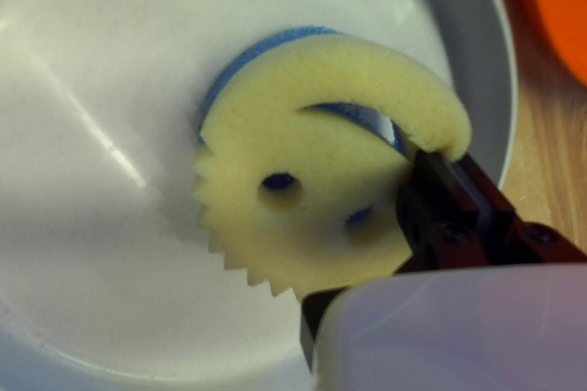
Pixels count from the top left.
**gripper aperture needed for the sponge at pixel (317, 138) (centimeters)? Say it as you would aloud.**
Seven centimetres

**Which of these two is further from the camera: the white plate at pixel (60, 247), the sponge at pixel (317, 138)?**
The white plate

